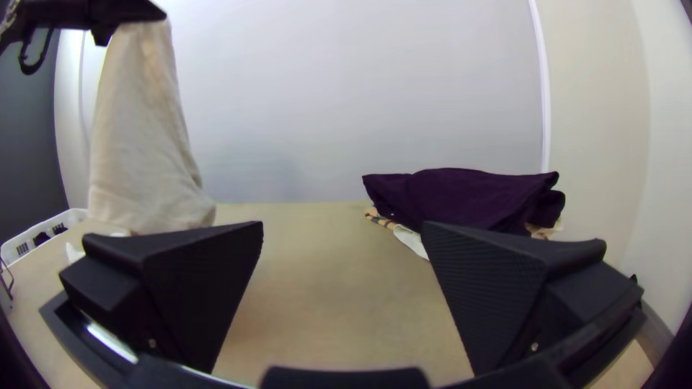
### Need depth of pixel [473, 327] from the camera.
6 centimeters

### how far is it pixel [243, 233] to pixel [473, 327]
9 centimeters

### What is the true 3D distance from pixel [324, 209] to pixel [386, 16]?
51 centimeters

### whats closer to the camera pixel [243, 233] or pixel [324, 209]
pixel [243, 233]

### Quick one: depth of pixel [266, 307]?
24 centimeters

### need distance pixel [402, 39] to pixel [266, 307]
64 centimeters

